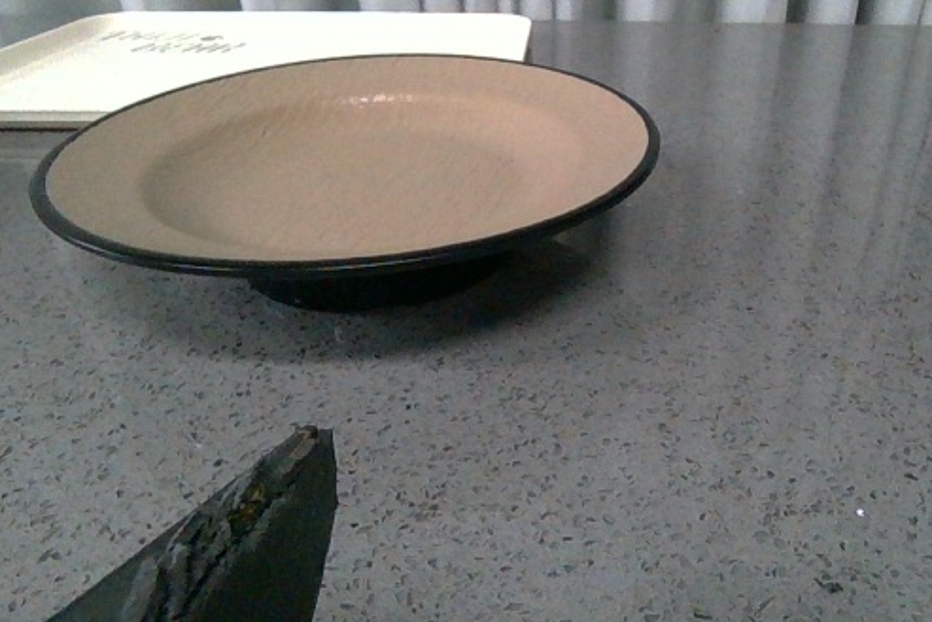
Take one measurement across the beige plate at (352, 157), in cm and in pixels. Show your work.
Real size ~ 19.6 cm
Edges: (33, 203), (652, 166)
Apparent size = sqrt((652 - 33)**2 + (203 - 166)**2) = 620 px
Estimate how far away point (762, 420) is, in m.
0.22
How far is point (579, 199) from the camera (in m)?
0.24
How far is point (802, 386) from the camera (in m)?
0.23
